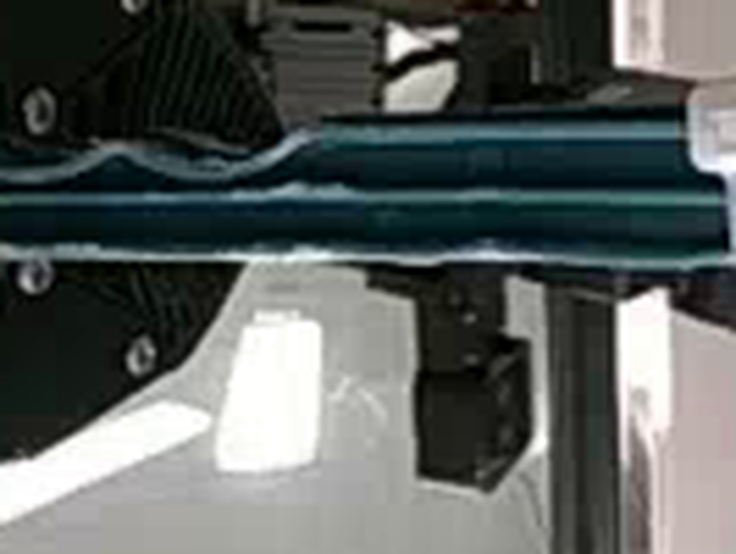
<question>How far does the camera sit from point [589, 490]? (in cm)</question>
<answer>about 66.9 centimeters</answer>
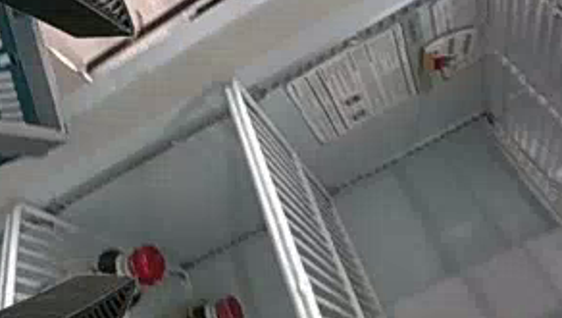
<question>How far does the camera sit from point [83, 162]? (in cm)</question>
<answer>about 45.9 centimeters</answer>
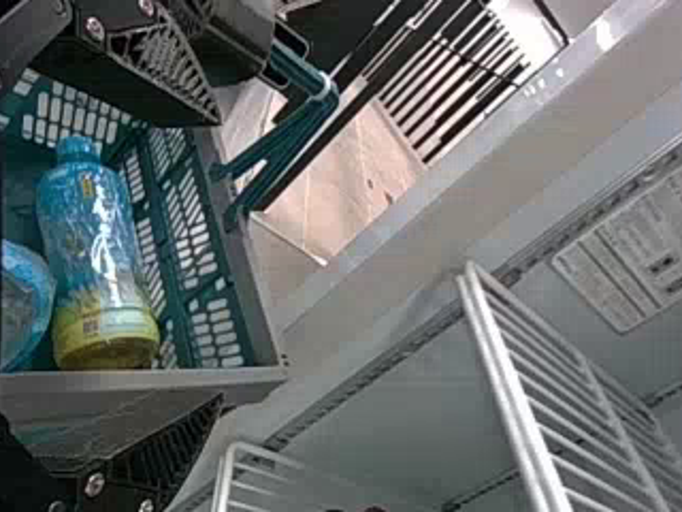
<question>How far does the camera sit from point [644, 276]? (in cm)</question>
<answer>about 34.8 centimeters</answer>
